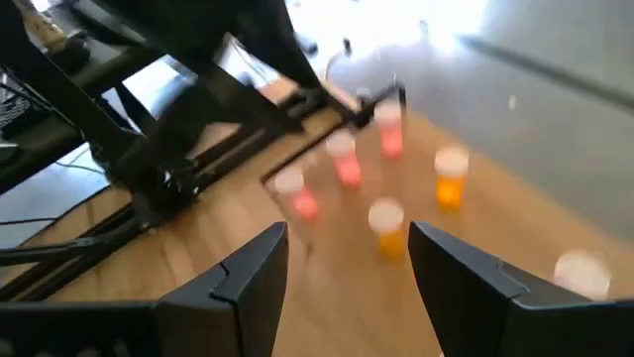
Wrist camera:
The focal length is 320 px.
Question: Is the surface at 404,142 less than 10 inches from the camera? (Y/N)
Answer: N

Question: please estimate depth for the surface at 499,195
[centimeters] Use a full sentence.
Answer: In camera coordinates, the surface at 499,195 has a depth of 30.4 centimeters.

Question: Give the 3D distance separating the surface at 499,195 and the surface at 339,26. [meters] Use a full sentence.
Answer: The actual distance between the surface at 499,195 and the surface at 339,26 is close to 2.432 meters.

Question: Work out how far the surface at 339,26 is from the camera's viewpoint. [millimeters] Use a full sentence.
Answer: The surface at 339,26 appears at a camera distance of 2432 millimeters.

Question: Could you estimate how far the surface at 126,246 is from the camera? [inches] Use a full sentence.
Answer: Seen from the camera, the surface at 126,246 lies at a depth of 23.0 inches.

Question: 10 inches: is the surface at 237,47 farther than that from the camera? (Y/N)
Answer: N

